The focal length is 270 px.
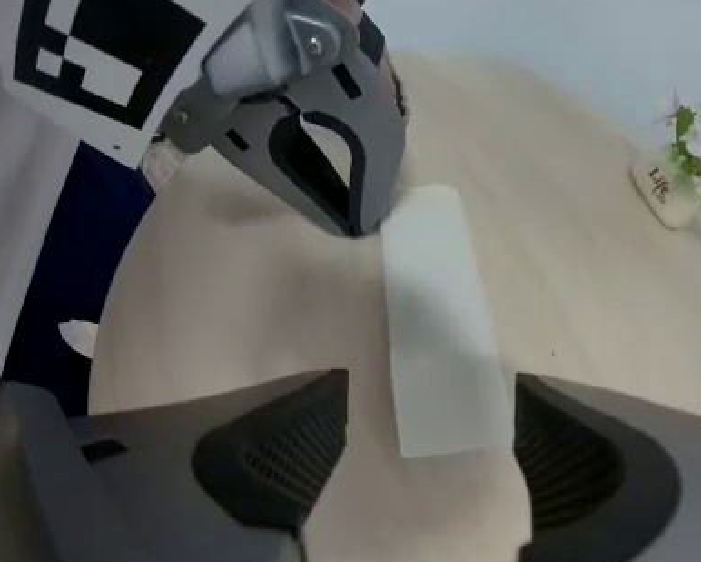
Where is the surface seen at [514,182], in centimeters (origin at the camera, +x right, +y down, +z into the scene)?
(15.6, -9.3, 22.0)

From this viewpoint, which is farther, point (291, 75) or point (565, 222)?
point (565, 222)

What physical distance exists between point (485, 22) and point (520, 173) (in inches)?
26.58

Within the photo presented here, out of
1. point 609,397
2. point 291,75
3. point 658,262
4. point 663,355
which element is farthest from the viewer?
point 658,262

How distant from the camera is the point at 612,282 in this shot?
183 millimetres

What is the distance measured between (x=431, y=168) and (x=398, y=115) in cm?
12.7

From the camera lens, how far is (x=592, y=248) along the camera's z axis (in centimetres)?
19.6

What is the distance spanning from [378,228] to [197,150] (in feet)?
0.405

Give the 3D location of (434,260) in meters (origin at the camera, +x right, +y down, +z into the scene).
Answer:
(0.059, -0.013, 0.186)

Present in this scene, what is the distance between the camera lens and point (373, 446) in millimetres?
146

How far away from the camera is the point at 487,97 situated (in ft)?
0.901

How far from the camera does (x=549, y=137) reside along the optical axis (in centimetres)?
25.5

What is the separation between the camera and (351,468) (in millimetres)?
142

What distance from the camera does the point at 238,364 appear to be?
0.161 m

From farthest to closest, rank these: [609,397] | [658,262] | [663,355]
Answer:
1. [658,262]
2. [663,355]
3. [609,397]

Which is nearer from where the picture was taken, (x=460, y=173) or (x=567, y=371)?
(x=567, y=371)

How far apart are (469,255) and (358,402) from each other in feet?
0.412

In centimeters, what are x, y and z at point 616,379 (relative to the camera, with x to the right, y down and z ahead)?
(20.5, 9.0, 15.2)

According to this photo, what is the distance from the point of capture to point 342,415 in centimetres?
10.7

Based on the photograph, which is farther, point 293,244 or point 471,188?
point 471,188

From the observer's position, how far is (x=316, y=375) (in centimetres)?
10.1

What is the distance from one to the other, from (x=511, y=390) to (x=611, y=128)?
1.660 ft

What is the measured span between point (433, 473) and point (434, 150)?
0.831ft
